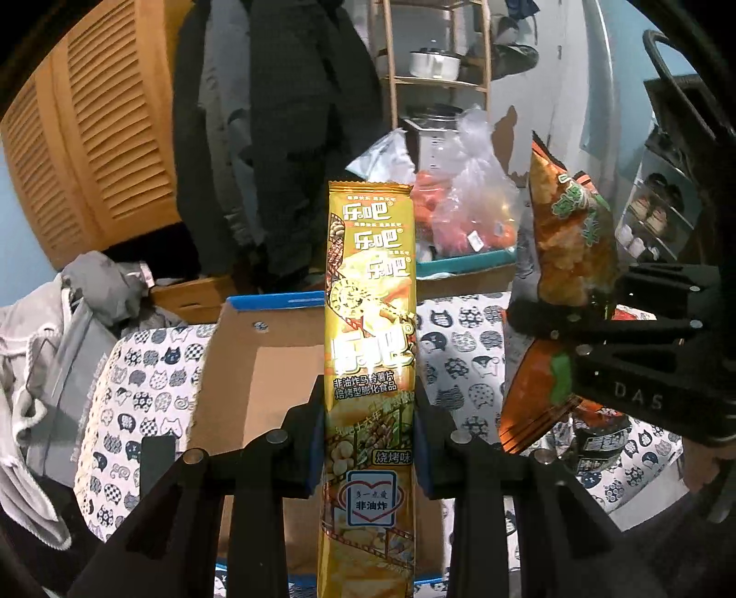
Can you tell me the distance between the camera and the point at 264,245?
58.0 cm

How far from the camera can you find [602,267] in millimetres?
95

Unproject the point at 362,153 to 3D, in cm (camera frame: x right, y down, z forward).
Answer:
(-0.8, -32.8, 52.7)

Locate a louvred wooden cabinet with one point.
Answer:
[92, 138]

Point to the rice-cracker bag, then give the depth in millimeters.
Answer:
(571, 244), 100 millimeters

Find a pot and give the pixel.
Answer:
[435, 62]

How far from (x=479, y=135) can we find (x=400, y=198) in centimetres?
47.0

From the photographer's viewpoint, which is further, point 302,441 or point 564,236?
point 564,236

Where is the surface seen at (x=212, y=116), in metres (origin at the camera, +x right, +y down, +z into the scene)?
(-0.286, -0.362, 0.374)

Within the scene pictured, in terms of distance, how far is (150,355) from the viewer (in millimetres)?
401

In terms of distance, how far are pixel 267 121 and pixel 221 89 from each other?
123 millimetres

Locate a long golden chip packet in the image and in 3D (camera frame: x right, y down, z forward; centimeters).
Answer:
[370, 322], at (0.2, 0.5, 10.7)

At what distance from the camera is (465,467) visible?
0.220ft

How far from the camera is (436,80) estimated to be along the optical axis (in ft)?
1.84

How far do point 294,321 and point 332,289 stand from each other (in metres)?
0.27

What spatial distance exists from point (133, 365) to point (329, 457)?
0.51 m

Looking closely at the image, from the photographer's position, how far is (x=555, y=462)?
2.38 inches

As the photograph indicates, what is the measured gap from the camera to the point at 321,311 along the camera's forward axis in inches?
13.83

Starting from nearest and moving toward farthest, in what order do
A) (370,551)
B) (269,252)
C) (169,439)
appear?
(370,551)
(169,439)
(269,252)

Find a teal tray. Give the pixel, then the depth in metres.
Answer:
[465,265], 0.579 metres

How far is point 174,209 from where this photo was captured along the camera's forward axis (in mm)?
561

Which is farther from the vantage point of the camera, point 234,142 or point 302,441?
point 234,142

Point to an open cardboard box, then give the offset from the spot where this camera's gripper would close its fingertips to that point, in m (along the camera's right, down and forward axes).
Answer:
(258,368), offset (-0.159, 0.051, 0.259)
